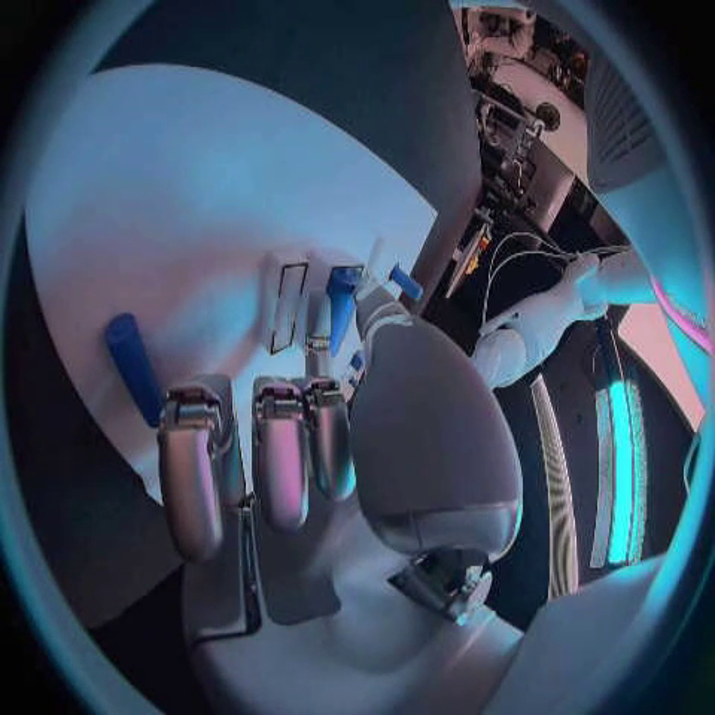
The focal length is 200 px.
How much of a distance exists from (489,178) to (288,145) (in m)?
0.66

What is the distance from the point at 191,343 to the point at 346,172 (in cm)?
12.2

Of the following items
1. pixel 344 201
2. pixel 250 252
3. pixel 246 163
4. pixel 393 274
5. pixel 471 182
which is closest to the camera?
pixel 246 163

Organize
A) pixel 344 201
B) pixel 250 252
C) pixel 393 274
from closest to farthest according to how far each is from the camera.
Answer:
pixel 250 252, pixel 344 201, pixel 393 274

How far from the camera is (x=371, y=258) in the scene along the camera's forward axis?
0.19 m

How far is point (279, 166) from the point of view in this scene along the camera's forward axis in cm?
7.6

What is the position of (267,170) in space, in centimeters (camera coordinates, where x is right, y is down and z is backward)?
(-3.9, -6.9, -7.3)

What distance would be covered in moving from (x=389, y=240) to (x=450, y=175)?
162mm

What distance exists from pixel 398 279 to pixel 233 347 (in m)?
0.19

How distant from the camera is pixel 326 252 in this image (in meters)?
0.14

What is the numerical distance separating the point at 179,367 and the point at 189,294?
36mm

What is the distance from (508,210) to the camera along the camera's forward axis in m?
0.45

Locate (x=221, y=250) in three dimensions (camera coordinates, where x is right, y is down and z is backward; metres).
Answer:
(-0.062, -0.040, -0.078)

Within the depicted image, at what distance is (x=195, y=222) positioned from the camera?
6.1cm

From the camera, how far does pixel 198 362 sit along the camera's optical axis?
0.321ft

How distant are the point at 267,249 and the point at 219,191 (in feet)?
0.13

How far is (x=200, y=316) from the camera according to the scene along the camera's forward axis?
0.09 meters

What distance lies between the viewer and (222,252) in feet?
0.26

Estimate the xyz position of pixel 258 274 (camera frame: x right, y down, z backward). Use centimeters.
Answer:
(-5.3, -3.8, -10.4)

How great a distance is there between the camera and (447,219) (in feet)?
1.11

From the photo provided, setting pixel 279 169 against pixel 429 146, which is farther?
pixel 429 146

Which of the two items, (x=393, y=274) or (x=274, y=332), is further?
(x=393, y=274)

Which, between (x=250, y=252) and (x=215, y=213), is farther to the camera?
(x=250, y=252)
